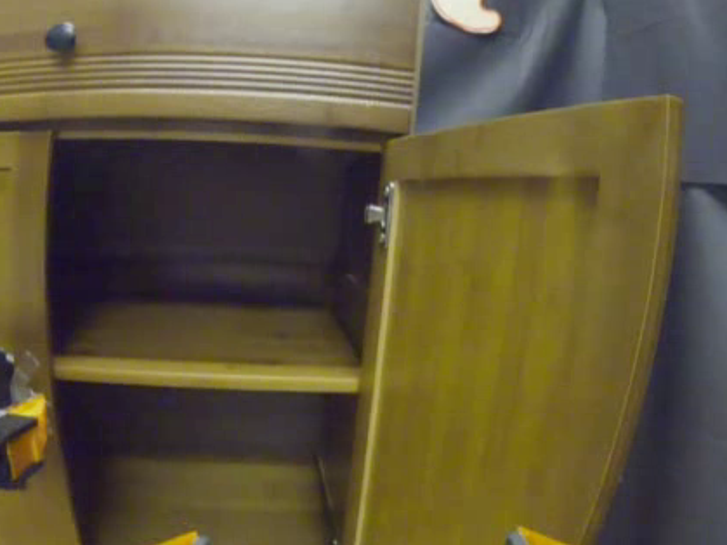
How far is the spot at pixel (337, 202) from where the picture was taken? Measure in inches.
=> Approx. 32.4 in
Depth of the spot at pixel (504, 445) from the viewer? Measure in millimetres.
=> Approx. 271 mm
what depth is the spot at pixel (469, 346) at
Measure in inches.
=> Approx. 12.4 in
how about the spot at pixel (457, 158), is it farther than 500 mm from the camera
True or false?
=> False
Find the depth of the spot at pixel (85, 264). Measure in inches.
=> Approx. 29.4 in
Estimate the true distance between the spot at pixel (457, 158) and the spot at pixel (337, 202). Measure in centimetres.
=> Approx. 50.7 cm
